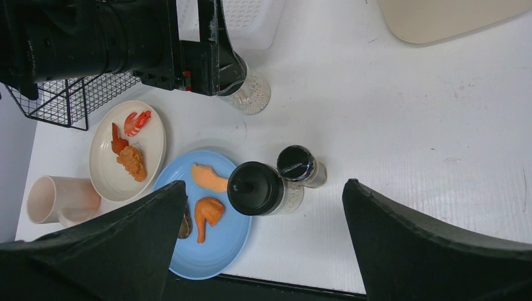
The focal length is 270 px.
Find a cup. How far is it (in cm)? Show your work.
Pixel: (59, 199)
Edge pixels: (61, 224), (65, 176)
Span in pixels = √((65 − 61)² + (224 − 176)²) = 48 px
Actual span ≈ 9.3 cm
Depth = focal length × actual span / span in pixels = 270 × 9.3 / 48 = 52.3 cm
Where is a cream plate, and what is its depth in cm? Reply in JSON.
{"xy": [103, 172], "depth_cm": 55.0}
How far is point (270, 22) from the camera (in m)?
0.408
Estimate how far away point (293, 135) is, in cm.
41.6
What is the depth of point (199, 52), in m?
0.259
